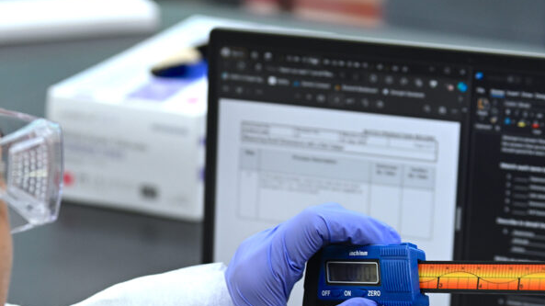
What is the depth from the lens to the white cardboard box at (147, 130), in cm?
143.5
